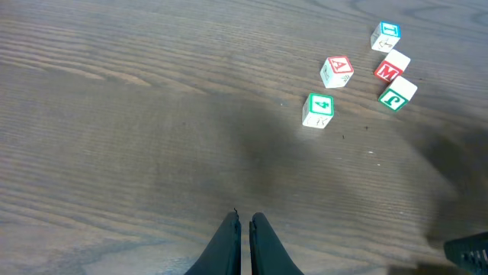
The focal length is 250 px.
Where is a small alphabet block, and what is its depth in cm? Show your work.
Pixel: (336, 71)
Endpoints: (320, 73), (353, 70)
Span in pixels = sqrt((353 - 320)^2 + (73 - 70)^2) = 33 px
True span: about 4.3 cm
Distance from the camera = focal length * true span / span in pixels = 250 * 4.3 / 33 = 32.6 cm
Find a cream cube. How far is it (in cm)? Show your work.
Pixel: (397, 95)
Endpoints: (388, 107), (408, 81)
Span in pixels = sqrt((408 - 388)^2 + (107 - 81)^2) = 33 px
True span: about 4.2 cm
Distance from the camera = focal length * true span / span in pixels = 250 * 4.2 / 33 = 31.8 cm
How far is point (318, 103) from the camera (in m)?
0.299
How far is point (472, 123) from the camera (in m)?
0.348
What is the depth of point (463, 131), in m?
0.340
